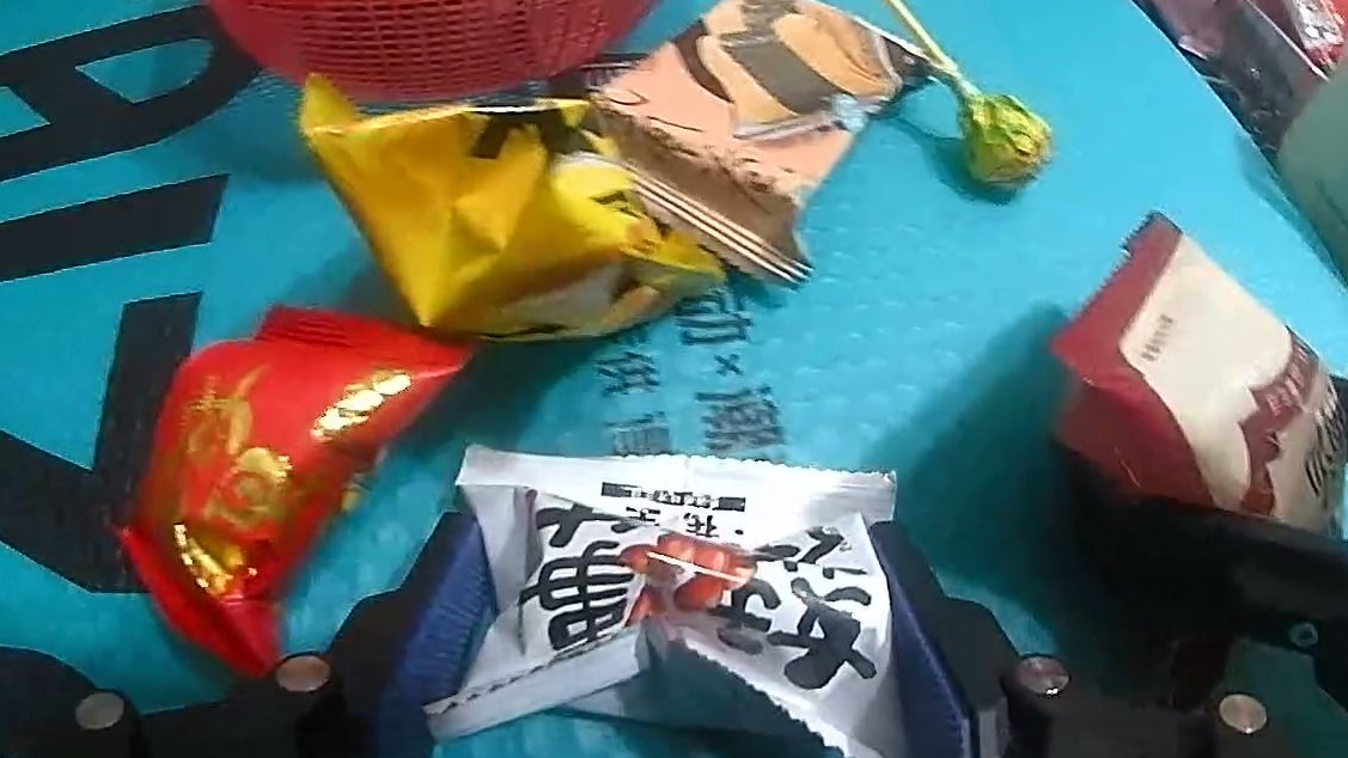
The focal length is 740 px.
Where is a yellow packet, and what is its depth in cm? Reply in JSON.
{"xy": [488, 201], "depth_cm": 10.6}
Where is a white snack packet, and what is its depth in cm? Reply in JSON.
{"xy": [706, 606], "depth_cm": 9.2}
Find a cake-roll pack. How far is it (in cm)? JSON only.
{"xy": [751, 107], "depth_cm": 16.6}
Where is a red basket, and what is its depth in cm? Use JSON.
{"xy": [453, 10], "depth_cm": 13.9}
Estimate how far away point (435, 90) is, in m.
0.17
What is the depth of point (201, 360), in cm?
10.1
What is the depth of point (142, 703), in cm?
9.7
